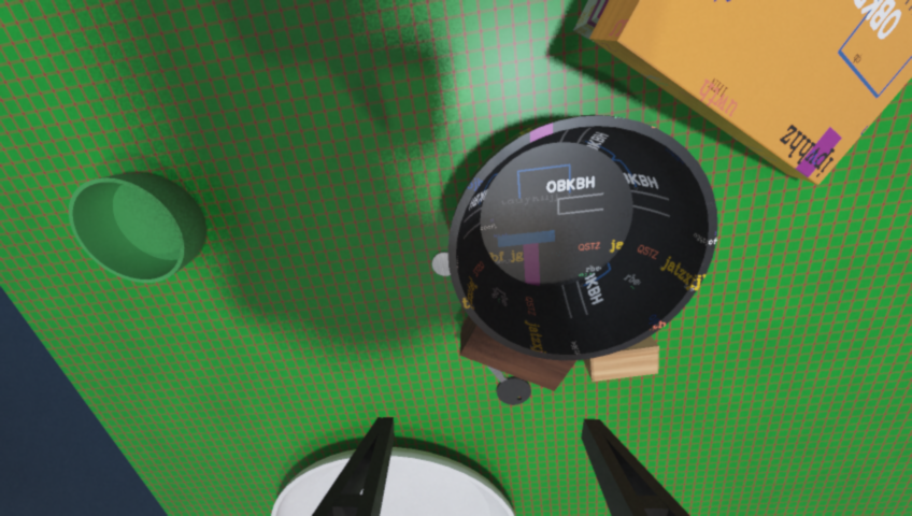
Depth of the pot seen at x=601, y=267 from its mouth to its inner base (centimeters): 5.7
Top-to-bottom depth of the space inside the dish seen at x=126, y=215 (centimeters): 2.4
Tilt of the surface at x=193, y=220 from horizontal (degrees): 83
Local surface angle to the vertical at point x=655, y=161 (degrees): 12
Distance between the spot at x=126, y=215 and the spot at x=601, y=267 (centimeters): 32.0
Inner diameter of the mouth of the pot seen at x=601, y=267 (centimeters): 12.5
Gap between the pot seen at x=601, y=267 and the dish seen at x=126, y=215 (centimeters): 16.5
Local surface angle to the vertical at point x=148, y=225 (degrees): 90
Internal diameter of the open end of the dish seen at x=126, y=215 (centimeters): 6.3
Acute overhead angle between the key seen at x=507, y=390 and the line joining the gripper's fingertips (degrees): 35
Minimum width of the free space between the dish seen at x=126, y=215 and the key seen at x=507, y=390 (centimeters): 21.5
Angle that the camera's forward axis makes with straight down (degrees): 24
